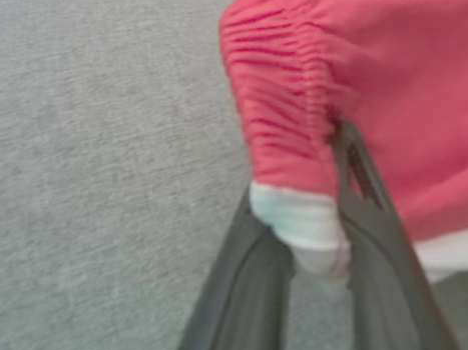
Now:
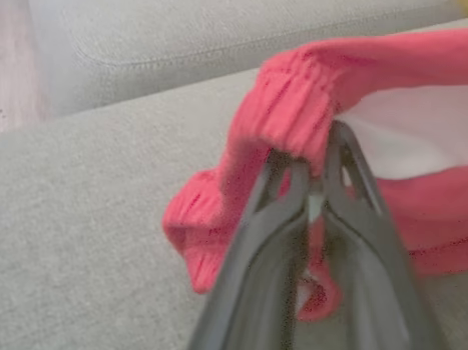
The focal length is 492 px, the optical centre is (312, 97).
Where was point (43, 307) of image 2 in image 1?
[173, 141]
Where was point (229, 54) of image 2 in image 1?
out of view
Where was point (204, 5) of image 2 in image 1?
out of view
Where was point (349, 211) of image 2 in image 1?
on the gripper
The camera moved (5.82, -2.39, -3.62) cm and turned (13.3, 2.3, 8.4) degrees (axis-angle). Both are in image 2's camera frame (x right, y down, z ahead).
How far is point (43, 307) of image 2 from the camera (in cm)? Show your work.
In image 1: (173, 141)
Lens distortion: small
Corrected for the turn = (173, 141) rotated by (-13.3, -2.3, -8.4) degrees = (160, 285)
Parallax in x = 160 - 43 = 117 px
Pixels from centre = 160 - 312 = -152 px
Depth = (focal length * move right - pixels from centre * move ahead) / parallax = (492 * 5.82 - (-152) * (-3.62)) / 117 = (2863.44 - 550.24) / 117 = 2313.2 / 117 = 19.8 cm
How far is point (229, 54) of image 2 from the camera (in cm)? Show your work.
In image 1: out of view, so can't triangulate
Estimated depth: about 55.6 cm
